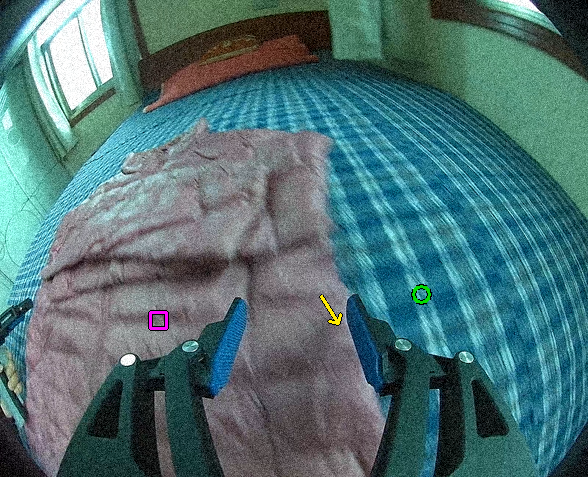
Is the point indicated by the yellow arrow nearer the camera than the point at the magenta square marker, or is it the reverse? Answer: the point indicated by the yellow arrow
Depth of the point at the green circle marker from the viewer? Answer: 15.4 cm
